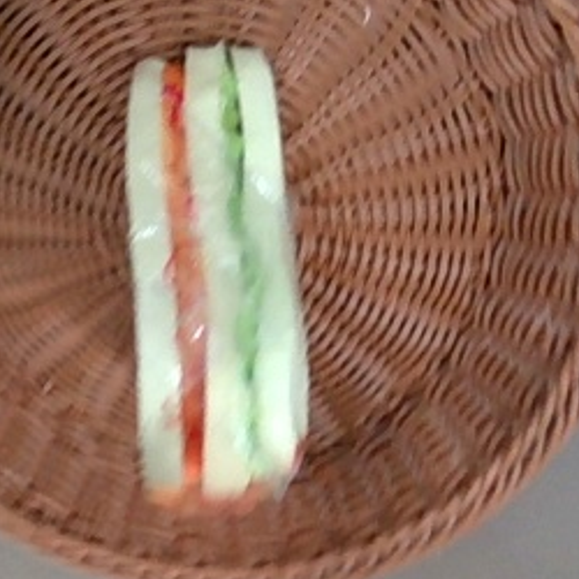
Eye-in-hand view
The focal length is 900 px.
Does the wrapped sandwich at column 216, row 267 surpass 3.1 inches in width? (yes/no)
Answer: no
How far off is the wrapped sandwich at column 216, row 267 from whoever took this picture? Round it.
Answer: about 11 inches
